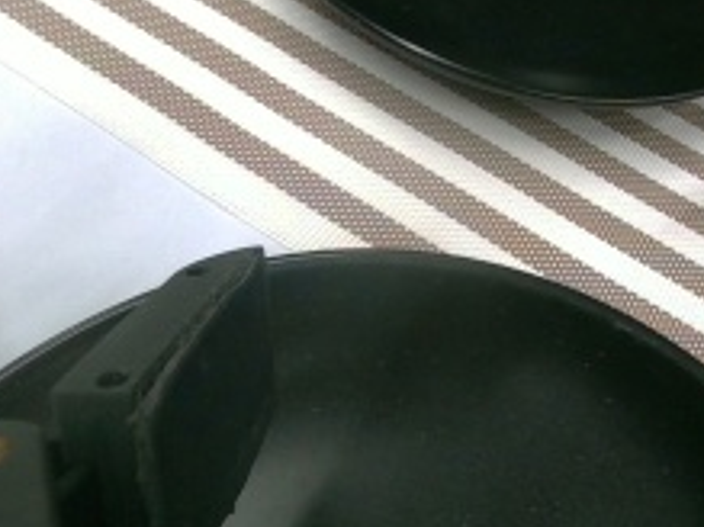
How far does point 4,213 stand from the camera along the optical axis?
201 mm

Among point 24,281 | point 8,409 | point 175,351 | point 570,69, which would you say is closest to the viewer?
point 175,351

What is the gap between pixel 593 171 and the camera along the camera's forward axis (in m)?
0.222

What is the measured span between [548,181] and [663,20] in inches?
3.59

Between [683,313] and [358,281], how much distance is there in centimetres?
10.5

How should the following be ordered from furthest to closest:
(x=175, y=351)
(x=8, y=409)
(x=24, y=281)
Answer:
1. (x=24, y=281)
2. (x=8, y=409)
3. (x=175, y=351)

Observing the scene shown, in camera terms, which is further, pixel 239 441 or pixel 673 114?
pixel 673 114

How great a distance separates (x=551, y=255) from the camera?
20.5 cm

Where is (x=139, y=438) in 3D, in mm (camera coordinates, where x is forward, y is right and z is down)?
(66, -19, 16)

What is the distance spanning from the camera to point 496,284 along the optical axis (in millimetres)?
159

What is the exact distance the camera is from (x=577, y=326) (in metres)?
0.156

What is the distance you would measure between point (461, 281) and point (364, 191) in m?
0.063

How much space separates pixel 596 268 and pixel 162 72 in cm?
14.9

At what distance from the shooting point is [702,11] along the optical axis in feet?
0.819

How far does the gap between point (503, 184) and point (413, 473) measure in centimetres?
10.2

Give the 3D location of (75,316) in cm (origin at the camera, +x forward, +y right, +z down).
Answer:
(18.8, -6.8, 1.3)

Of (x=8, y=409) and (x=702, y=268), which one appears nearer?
(x=8, y=409)

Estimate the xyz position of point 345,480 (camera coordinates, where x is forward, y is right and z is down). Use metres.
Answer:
(0.153, -0.001, 0.047)

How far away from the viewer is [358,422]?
15.7 cm

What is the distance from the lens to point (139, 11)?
242 millimetres

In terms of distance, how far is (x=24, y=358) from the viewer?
0.144m

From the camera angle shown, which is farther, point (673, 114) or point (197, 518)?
point (673, 114)
